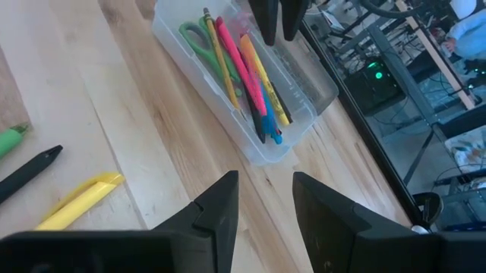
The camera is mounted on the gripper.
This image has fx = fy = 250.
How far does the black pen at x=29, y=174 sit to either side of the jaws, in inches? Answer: 5.8 inches left, more or less.
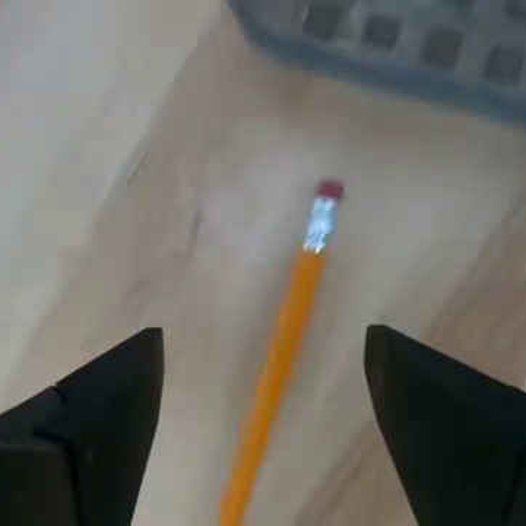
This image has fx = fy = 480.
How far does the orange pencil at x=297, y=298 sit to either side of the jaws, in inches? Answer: 0.5 inches right, more or less.
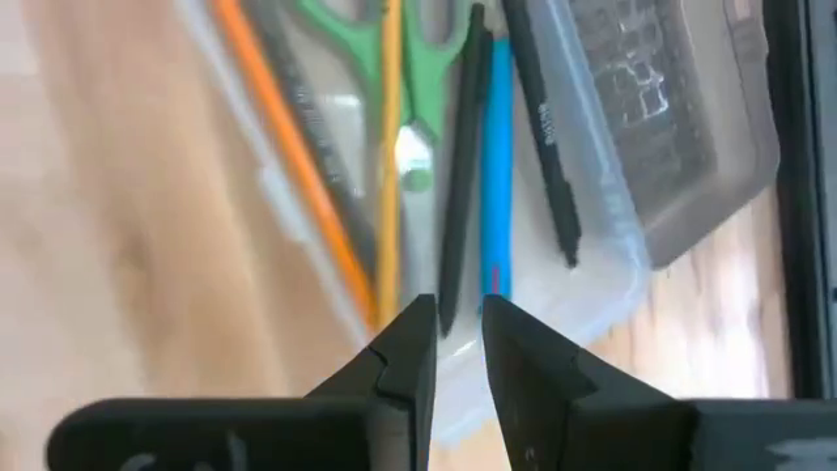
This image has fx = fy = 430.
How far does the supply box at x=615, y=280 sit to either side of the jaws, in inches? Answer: 3.3 inches right, more or less.
